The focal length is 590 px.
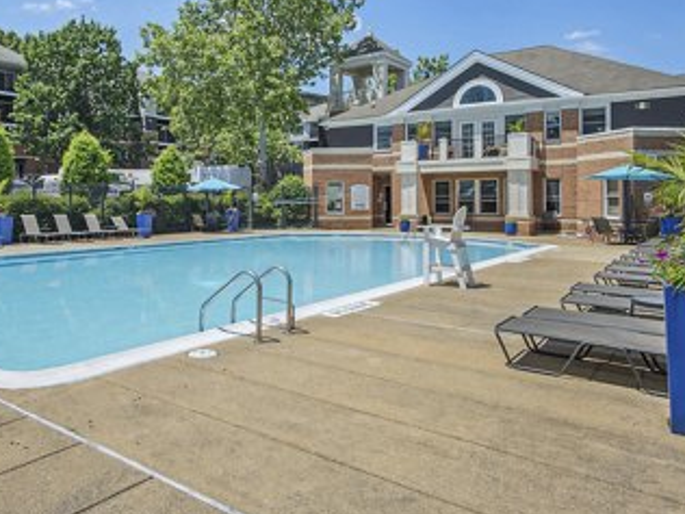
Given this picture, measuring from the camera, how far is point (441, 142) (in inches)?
1265

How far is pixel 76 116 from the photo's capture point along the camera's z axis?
1596 inches

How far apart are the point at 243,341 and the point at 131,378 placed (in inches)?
69.1

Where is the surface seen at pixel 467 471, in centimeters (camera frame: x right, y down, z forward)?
(71, 128, 391)

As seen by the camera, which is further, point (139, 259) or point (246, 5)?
point (246, 5)

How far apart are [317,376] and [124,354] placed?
203cm

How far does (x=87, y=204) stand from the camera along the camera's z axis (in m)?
22.6

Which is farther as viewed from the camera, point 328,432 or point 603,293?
point 603,293

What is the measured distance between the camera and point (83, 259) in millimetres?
17236

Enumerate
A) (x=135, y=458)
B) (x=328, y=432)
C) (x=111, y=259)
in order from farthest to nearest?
(x=111, y=259) > (x=328, y=432) > (x=135, y=458)

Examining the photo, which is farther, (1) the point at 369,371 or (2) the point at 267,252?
(2) the point at 267,252

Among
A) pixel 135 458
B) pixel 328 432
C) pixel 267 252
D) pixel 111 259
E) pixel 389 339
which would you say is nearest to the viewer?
pixel 135 458

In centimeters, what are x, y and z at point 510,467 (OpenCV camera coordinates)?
(99, 127, 403)

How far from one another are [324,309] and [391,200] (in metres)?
26.4

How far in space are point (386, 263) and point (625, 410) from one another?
45.8 feet

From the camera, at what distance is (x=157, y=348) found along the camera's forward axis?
6273 mm

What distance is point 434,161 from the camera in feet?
106

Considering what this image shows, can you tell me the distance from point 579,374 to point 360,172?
93.7 feet

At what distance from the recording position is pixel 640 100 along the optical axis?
28.6 meters

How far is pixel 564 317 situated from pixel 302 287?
803 centimetres

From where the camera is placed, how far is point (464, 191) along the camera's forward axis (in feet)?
107

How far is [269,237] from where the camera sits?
27414 mm

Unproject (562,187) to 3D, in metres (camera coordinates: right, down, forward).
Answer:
(10.26, -3.51, 30.41)
